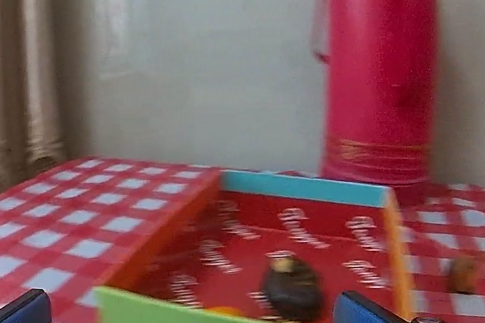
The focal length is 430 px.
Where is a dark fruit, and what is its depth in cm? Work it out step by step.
Position in the image: (291, 288)
Opposite edges: (262, 281), (324, 294)
Size in the image = √((324 - 262)² + (294 - 281)²) = 63 px
Real size ≈ 4.4 cm
Distance from the camera = focal length · real size / size in the image = 430 · 4.4 / 63 = 30.0 cm
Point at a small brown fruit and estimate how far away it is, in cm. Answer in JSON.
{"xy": [465, 273], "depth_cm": 29.0}
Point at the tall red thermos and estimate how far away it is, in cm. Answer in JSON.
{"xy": [378, 50], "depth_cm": 42.3}
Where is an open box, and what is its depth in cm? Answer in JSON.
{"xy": [303, 188], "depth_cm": 40.7}
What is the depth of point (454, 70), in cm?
52.7
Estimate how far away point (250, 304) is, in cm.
30.4
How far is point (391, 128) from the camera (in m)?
0.446
